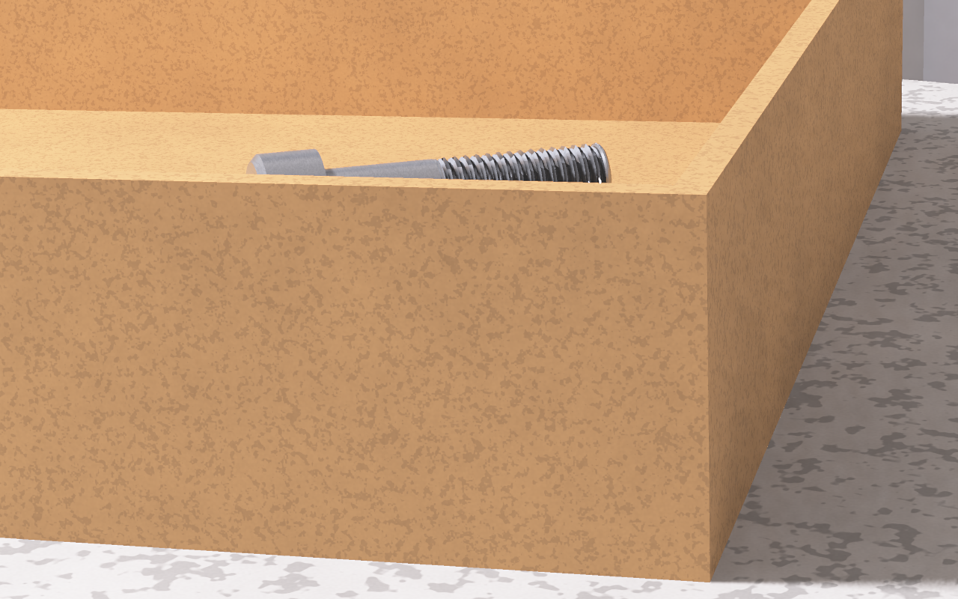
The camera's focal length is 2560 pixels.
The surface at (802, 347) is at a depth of 61 cm.
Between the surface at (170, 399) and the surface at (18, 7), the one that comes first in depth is the surface at (170, 399).
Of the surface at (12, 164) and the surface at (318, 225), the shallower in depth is the surface at (318, 225).
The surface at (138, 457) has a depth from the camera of 50 cm.
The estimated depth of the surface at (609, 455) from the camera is 48 cm.
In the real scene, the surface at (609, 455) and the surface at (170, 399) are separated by 9 cm, point to point.
